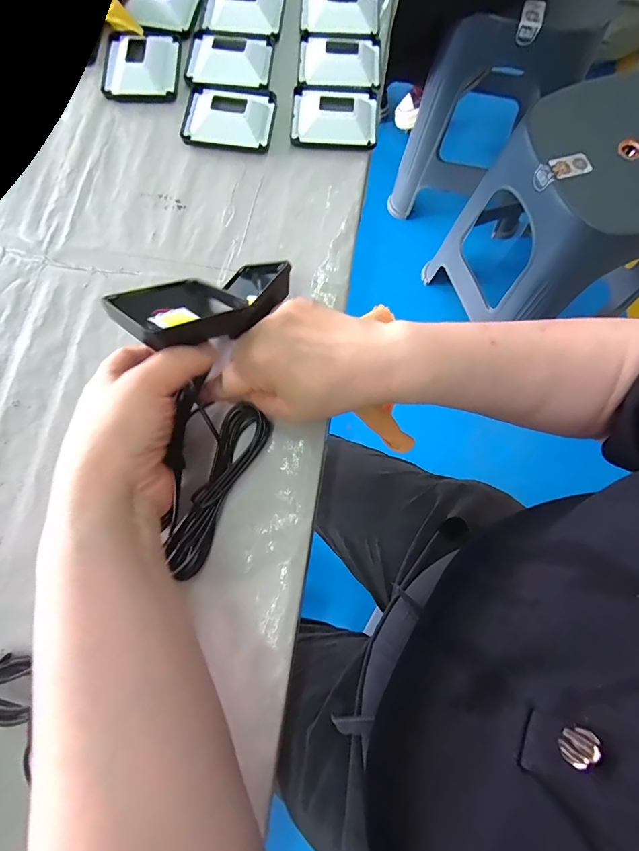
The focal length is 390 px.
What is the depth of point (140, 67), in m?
0.35
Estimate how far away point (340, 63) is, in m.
0.37
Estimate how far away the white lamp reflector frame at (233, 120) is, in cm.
35.6
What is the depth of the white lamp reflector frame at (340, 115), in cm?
35.7
